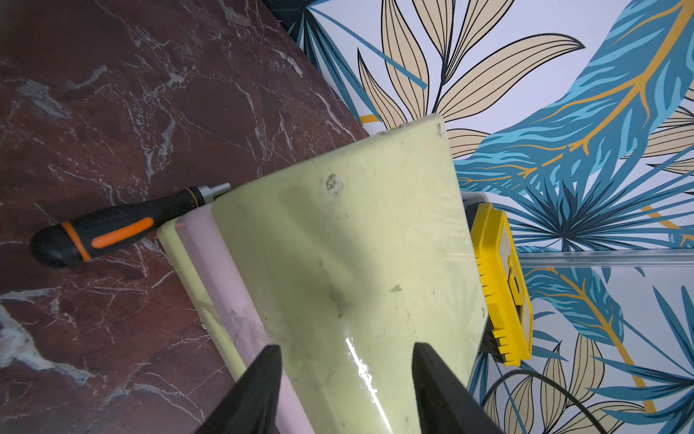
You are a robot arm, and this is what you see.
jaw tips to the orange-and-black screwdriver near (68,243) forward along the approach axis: 90 mm
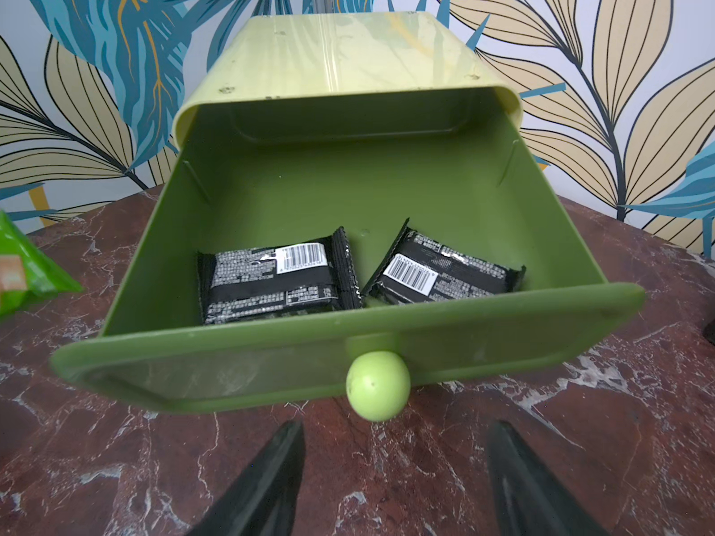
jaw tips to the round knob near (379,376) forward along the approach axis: 13 mm
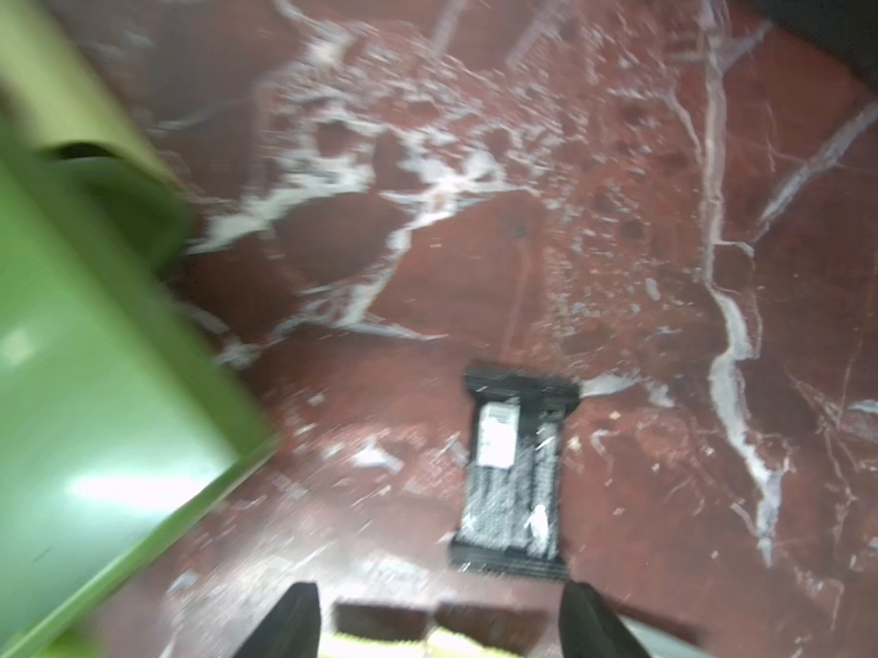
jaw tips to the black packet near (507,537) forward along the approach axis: 74 mm
